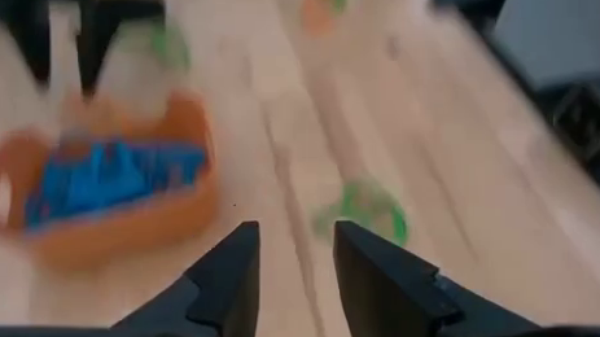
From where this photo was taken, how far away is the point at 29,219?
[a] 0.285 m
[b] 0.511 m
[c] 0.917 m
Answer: a
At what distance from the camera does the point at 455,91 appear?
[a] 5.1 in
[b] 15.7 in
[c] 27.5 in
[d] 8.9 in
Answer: b
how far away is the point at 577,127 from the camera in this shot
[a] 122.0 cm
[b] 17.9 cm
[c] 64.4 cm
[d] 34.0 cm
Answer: d
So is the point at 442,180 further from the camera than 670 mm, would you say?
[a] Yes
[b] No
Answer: b
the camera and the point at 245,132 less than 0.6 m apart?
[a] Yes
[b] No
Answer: a
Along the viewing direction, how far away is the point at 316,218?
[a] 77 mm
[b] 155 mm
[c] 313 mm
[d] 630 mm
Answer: c
